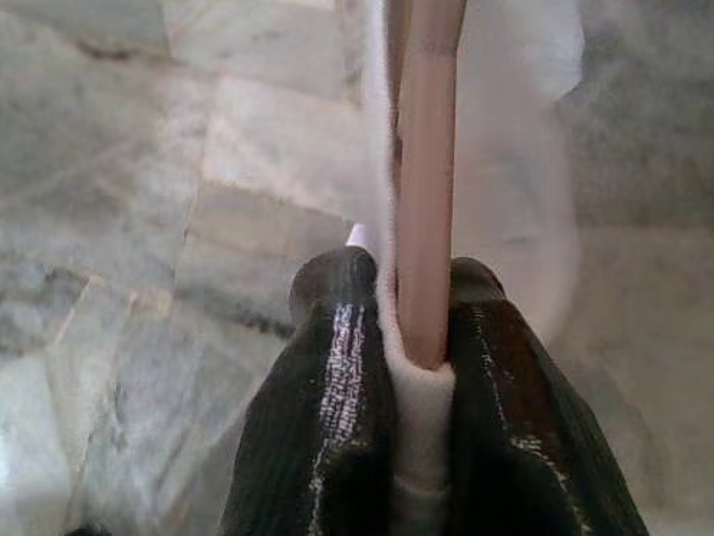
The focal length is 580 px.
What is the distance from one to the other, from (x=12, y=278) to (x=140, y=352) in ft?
0.63

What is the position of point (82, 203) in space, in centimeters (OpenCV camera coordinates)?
(-34.9, -8.2, 72.8)

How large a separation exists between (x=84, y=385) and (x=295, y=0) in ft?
1.88

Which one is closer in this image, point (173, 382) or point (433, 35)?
point (433, 35)

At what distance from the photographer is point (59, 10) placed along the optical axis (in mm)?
815

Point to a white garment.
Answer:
[515,92]

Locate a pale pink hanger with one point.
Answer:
(424, 135)

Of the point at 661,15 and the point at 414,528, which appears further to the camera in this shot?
the point at 661,15

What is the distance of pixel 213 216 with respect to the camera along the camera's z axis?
0.72m

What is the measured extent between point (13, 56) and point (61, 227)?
286mm

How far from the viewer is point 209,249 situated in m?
0.71

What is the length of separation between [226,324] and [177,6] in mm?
463

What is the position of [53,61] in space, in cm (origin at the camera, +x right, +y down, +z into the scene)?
(-42.5, -29.0, 79.7)

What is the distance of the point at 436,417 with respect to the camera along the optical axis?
0.06 meters

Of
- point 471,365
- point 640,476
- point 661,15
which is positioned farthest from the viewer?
point 661,15

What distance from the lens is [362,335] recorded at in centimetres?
6.5

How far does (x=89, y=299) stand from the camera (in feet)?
2.27

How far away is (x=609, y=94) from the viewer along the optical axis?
2.519 ft

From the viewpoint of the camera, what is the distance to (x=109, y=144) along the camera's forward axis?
0.75 metres
